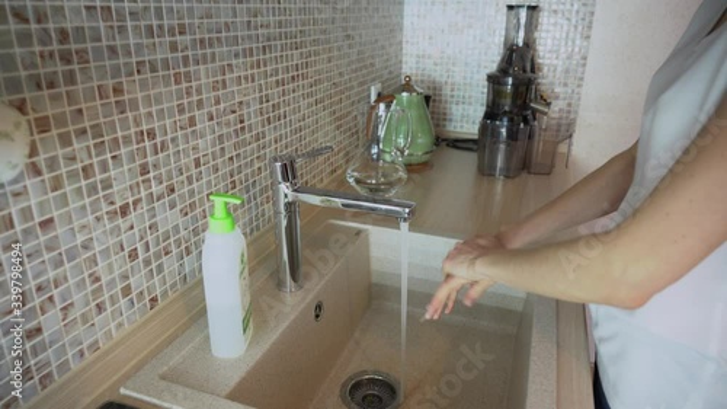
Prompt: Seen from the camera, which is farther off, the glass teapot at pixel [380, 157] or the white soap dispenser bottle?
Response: the glass teapot

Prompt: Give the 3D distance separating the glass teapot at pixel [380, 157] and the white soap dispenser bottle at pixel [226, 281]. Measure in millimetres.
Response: 560 mm

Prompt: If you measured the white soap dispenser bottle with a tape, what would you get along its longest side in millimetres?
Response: 191 mm

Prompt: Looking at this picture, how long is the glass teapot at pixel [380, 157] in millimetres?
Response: 192 mm

